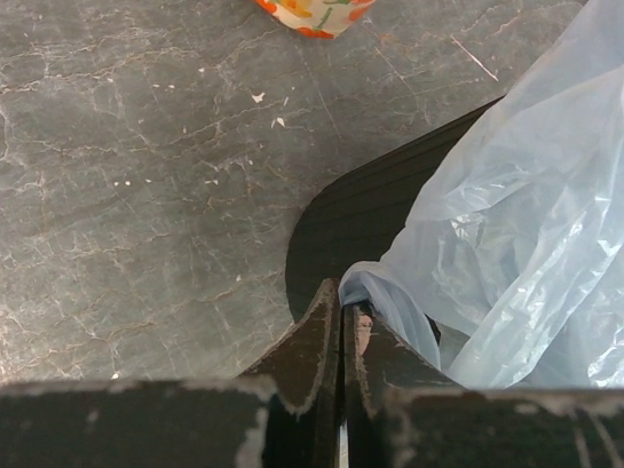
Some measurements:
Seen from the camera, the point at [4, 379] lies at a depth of 0.321 m.
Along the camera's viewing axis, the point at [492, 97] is 0.483 m out.
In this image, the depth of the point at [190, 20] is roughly 0.372 m.
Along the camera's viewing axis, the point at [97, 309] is 0.342 m out.
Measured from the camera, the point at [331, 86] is 0.415 m away.
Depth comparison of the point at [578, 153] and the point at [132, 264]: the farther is the point at [132, 264].
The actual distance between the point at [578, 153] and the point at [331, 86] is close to 0.294 m.
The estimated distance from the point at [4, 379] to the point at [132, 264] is 0.101 m.
